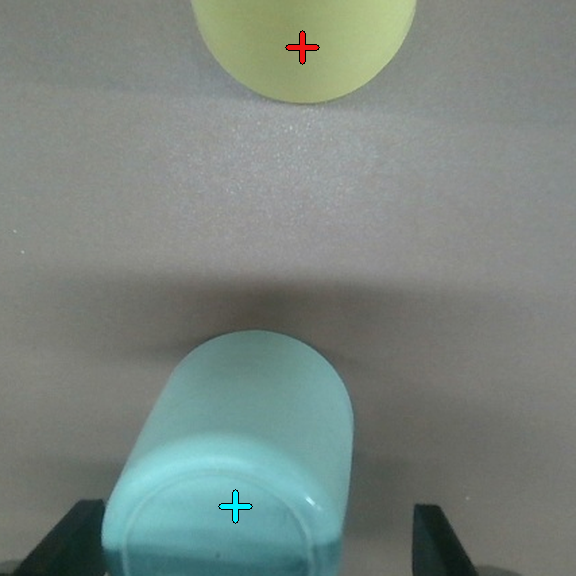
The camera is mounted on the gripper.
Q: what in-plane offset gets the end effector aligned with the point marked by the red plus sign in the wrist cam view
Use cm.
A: 1.2 centimetres to the right and 13.7 centimetres up to line up with the point marked by the red plus sign.
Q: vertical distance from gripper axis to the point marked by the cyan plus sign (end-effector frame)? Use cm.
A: The point marked by the cyan plus sign is 2.5 centimetres up.
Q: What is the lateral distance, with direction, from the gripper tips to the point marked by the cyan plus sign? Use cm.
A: Around 0.4 centimetres to the left.
